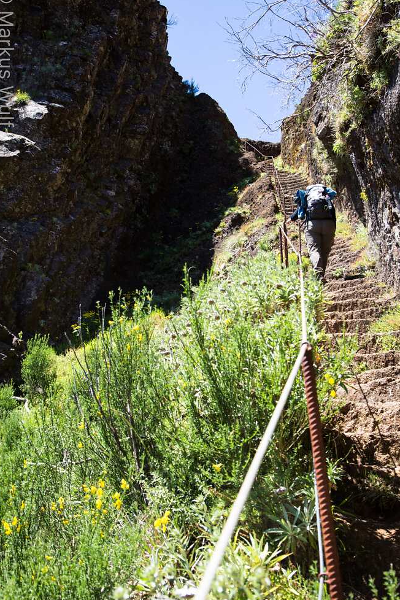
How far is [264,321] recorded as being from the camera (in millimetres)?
4926

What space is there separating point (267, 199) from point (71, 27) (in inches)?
366

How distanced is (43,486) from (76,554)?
1144mm

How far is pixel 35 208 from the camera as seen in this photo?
43.5 ft

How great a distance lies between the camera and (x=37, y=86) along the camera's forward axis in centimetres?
1423

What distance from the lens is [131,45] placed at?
18.2 metres

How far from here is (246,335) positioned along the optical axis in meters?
3.69

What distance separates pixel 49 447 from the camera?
406 centimetres

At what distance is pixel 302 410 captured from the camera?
3.37 meters

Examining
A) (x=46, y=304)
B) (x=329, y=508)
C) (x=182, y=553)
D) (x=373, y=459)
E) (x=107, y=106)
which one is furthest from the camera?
(x=107, y=106)

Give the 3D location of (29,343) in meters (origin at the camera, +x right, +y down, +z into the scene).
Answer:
(-4.08, 1.05, 10.36)

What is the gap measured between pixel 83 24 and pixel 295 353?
55.4 ft

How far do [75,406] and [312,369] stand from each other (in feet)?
12.6

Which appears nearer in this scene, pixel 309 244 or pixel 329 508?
pixel 329 508

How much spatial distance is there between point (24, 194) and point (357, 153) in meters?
9.43

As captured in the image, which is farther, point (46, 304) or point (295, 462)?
point (46, 304)

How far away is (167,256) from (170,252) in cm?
31

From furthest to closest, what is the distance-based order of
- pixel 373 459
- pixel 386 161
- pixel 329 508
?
pixel 386 161
pixel 373 459
pixel 329 508

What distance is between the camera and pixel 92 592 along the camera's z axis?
2.45 metres

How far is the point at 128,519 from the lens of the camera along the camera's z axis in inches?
123

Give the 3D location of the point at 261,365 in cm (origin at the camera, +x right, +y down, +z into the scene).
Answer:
(52, 55, 363)

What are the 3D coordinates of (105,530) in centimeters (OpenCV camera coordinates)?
(-62, 151, 283)

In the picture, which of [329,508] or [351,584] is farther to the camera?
[351,584]
